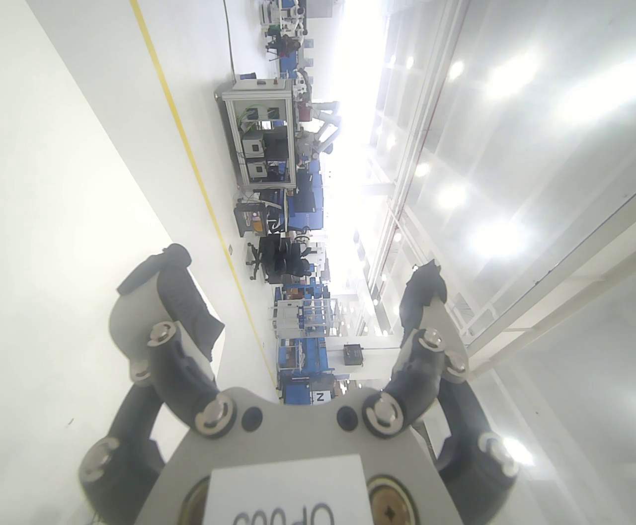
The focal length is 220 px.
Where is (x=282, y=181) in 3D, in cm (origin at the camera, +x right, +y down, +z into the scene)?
(-34.8, -120.4, 337.1)

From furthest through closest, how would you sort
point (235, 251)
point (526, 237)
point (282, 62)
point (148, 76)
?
point (282, 62), point (526, 237), point (235, 251), point (148, 76)

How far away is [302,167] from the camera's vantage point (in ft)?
11.739

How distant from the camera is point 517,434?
4.943 m

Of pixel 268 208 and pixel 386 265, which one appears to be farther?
pixel 386 265

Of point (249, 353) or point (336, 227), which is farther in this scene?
point (336, 227)

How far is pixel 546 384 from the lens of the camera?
172.76 inches

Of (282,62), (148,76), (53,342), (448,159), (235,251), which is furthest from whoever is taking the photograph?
(282,62)

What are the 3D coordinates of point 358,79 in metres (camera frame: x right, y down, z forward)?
(1.617, -5.544, 6.797)

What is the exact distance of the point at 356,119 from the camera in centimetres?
722.4

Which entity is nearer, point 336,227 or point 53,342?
point 53,342

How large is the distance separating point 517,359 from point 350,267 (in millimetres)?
4764

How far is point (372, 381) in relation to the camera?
6.741 m

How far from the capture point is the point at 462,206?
5.061 metres

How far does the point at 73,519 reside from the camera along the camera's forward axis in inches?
12.22

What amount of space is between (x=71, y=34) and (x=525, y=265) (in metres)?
6.101

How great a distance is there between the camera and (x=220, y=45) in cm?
278.1

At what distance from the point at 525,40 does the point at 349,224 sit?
5.026 m

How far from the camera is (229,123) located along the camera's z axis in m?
3.001

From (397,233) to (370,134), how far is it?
11.244 feet

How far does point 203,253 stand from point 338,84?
735.8 cm

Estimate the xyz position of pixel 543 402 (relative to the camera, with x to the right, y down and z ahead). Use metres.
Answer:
(4.805, 2.857, 4.470)

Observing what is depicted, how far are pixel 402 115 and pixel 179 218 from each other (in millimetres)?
6996
